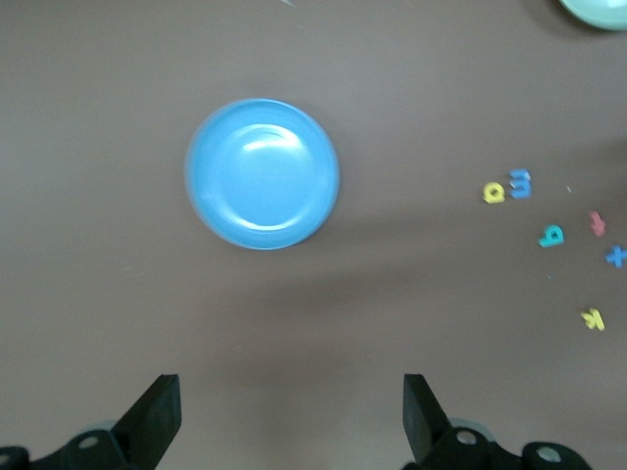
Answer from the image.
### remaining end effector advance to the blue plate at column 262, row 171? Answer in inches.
Approx. 14.3 inches.

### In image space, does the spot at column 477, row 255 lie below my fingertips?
No.

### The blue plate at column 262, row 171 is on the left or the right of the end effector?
Pretty sure it's left.

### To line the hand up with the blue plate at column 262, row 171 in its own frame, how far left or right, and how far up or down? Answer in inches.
Shift 2.5 inches left and 4.8 inches up.

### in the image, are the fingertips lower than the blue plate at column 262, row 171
Yes.

